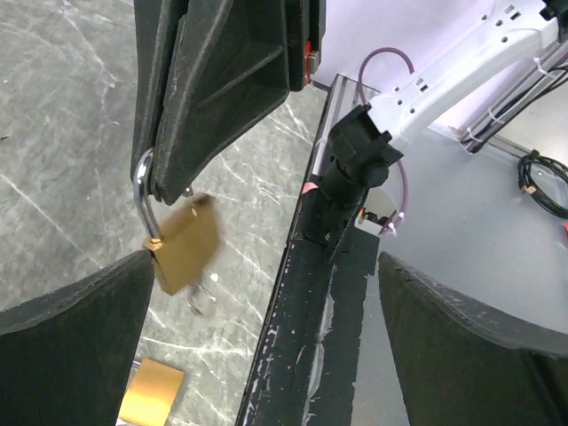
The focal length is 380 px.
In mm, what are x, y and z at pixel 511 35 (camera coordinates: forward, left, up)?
(377, -225, 174)

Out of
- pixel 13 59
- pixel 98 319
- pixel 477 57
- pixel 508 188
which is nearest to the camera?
pixel 98 319

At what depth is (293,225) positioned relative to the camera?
0.543 m

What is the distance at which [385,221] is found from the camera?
58.5 centimetres

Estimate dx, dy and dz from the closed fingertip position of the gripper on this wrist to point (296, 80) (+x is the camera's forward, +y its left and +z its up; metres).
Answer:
(0.028, -0.013, 0.080)

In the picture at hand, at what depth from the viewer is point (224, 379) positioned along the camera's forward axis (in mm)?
406

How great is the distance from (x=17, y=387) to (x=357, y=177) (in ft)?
1.473

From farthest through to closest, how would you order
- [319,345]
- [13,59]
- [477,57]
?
[13,59] → [319,345] → [477,57]

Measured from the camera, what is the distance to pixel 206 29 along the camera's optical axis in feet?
0.419

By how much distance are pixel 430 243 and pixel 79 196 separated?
50.3 cm

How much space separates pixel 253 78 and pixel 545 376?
5.98 inches

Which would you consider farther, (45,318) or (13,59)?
(13,59)

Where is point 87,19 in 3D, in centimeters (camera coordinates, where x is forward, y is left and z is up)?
(62.6, 32.4, 31.8)

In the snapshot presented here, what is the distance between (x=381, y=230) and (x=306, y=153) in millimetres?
168

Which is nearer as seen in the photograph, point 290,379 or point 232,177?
point 290,379

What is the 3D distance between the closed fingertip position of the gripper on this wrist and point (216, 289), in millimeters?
322

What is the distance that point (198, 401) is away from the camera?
1.269 feet

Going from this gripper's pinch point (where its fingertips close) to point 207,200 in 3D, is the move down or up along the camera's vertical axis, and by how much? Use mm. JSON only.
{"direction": "up", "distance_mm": 24}

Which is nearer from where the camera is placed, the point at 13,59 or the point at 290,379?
the point at 290,379

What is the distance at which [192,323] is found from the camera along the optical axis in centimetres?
42.5

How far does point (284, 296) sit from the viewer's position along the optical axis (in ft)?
1.561

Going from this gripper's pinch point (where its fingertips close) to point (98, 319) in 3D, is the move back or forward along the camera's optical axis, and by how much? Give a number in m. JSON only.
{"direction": "back", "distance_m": 0.046}

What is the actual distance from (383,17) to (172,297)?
56.7 cm

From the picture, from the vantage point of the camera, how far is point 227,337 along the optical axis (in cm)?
43.0

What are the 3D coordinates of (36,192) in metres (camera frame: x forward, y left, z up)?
(0.448, 0.292, 0.025)

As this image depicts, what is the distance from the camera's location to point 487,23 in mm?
389

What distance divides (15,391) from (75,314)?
0.075ft
